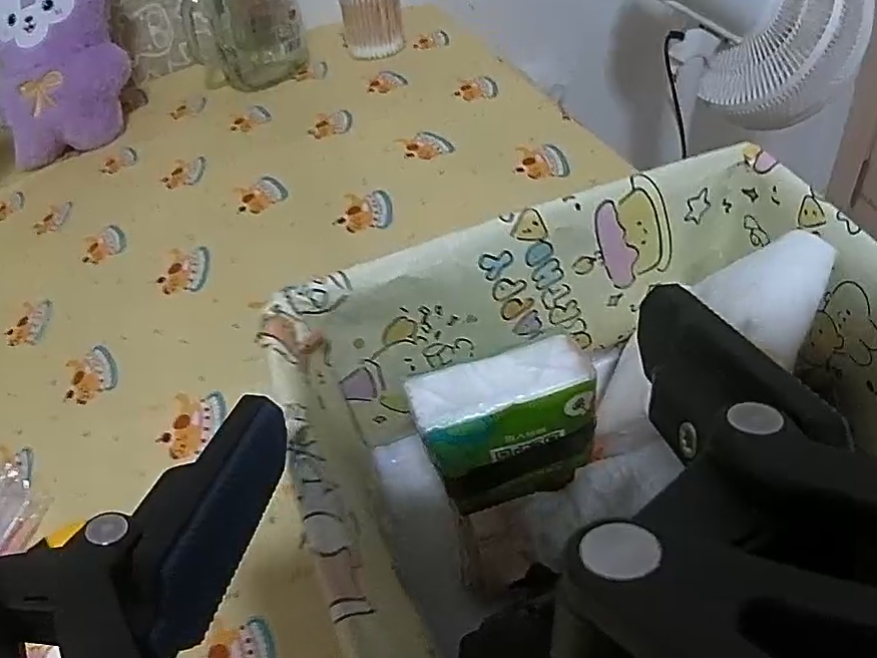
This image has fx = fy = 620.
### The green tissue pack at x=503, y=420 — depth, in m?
0.168 metres

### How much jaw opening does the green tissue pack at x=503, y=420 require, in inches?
2.1 inches

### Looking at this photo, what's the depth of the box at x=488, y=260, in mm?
197 millimetres

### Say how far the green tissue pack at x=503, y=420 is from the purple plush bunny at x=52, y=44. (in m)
0.489 metres

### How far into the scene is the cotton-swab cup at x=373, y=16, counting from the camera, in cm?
51.7 centimetres

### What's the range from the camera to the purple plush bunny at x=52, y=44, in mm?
402 millimetres

